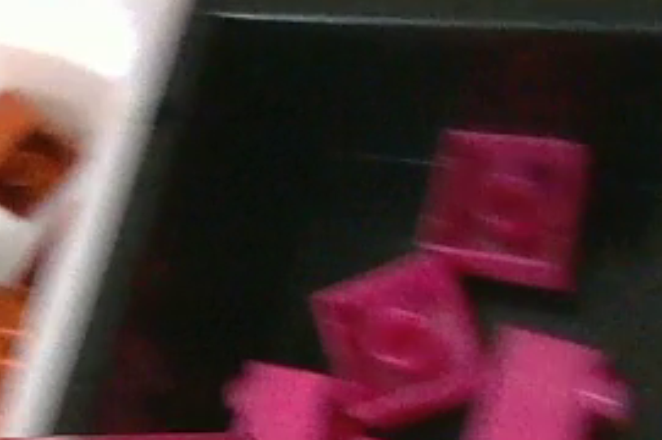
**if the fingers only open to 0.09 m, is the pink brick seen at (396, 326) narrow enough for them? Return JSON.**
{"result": true}

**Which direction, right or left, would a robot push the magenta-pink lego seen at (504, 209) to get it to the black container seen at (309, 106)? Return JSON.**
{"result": "left"}

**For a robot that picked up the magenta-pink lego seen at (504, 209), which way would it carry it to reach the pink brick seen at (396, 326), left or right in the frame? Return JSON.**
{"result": "left"}

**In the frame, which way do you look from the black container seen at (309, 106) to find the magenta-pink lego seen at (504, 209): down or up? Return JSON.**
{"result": "down"}

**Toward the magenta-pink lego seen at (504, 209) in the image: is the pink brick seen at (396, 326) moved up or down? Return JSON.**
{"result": "up"}

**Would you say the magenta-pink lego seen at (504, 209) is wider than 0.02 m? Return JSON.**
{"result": true}

